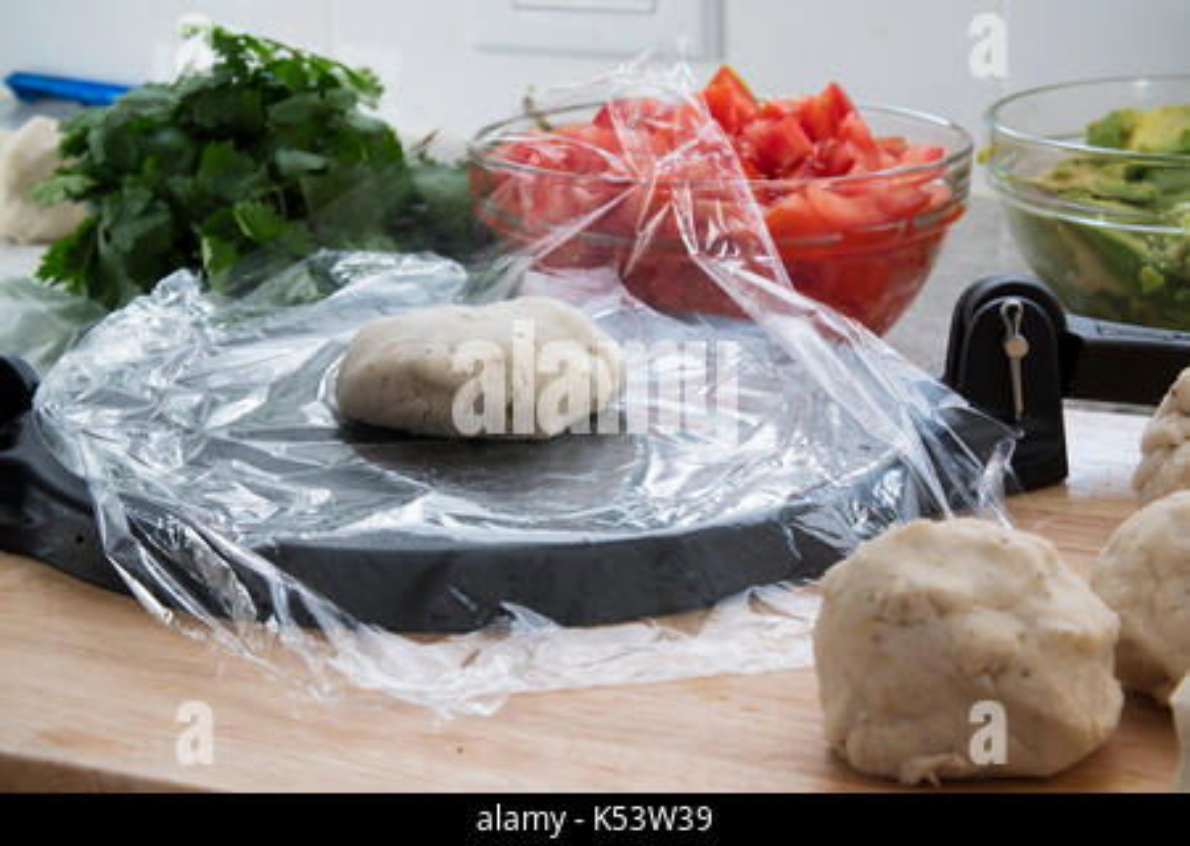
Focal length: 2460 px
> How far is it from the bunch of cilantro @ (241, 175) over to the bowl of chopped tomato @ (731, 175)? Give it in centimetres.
20.3
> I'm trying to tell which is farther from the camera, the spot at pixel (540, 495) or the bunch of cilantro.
bunch of cilantro
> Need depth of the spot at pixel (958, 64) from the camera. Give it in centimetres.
102.1
